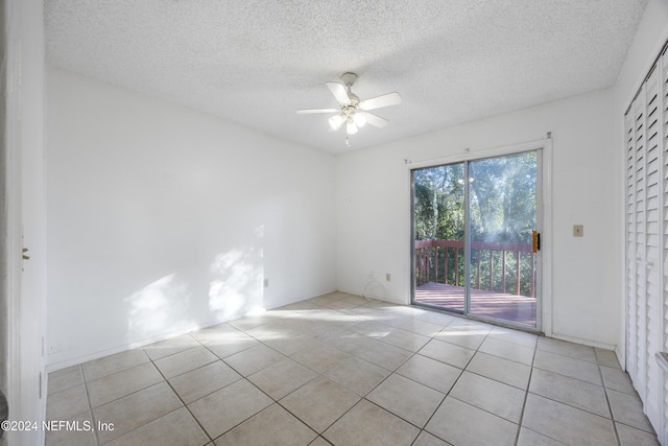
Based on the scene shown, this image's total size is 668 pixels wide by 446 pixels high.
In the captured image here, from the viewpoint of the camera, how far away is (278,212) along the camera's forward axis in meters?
3.87

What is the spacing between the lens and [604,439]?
1.50 m

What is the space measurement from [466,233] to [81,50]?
4088 mm

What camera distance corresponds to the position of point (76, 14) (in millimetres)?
1679

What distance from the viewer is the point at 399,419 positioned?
1.65 m

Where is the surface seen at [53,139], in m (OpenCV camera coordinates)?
(-2.23, -0.66, 2.15)

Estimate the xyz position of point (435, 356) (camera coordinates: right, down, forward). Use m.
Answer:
(0.91, 1.19, 2.41)

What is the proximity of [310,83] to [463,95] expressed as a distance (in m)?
1.51

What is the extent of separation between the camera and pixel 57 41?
1.91m

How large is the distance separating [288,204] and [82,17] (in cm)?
267

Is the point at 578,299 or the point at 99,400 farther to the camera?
the point at 578,299

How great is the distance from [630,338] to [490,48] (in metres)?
2.36

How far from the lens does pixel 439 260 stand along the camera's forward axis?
4.29 m

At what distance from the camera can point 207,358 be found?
238cm

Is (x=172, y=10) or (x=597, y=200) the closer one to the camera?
(x=172, y=10)

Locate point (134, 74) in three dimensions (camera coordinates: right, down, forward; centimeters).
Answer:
(-171, -127, 231)

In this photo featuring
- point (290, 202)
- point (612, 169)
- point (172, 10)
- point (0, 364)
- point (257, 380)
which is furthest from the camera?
point (290, 202)

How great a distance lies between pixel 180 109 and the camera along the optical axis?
9.45ft

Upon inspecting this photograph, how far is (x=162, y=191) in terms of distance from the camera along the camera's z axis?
108 inches

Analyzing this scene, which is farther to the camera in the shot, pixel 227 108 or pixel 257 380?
pixel 227 108

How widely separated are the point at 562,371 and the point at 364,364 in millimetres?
1570

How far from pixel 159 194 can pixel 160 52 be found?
4.24 feet

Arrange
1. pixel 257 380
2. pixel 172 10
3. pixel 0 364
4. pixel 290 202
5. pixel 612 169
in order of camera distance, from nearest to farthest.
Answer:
pixel 0 364 → pixel 172 10 → pixel 257 380 → pixel 612 169 → pixel 290 202
